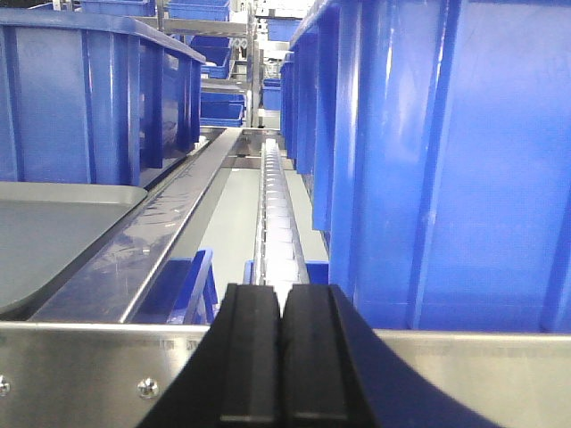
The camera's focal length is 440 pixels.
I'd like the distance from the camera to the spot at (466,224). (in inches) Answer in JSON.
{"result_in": 8.3}
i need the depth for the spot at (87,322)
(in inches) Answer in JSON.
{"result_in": 7.0}
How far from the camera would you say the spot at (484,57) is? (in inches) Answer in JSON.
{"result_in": 7.3}
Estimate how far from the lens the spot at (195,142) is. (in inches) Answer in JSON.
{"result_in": 34.6}
